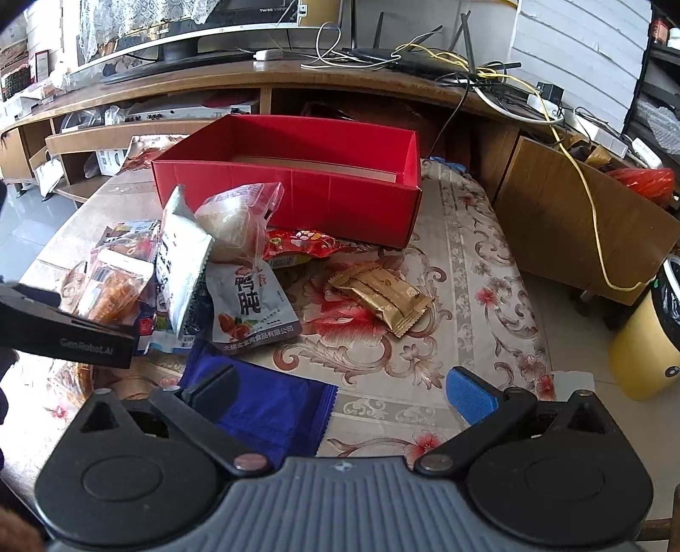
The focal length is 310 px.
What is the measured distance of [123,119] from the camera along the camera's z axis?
0.472 meters

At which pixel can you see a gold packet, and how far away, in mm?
(379, 298), 254 mm

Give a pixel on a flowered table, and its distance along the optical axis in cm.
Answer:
(468, 298), 27.6 cm

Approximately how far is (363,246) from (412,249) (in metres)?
0.051

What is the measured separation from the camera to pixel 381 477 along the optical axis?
0.053 meters

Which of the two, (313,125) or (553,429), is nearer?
(553,429)

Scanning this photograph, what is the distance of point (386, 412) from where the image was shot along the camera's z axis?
0.664 feet

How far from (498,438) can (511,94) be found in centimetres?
80.9

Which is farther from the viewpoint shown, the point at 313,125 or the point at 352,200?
the point at 313,125

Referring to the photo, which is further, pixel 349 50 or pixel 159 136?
pixel 349 50

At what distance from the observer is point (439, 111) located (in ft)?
1.714

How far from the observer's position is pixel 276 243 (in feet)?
0.820

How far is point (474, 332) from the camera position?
252 mm

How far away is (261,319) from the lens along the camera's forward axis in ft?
0.761

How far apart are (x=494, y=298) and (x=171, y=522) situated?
11.79 inches

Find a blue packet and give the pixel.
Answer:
(273,407)

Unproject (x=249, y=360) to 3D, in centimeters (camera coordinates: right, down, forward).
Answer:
(-6.6, 4.6, 21.8)

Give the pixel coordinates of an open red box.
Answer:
[297,192]

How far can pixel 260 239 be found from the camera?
25.1cm

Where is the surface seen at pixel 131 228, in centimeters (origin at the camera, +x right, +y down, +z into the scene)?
(-22.0, -7.0, 27.4)

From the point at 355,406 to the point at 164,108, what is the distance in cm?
62.7
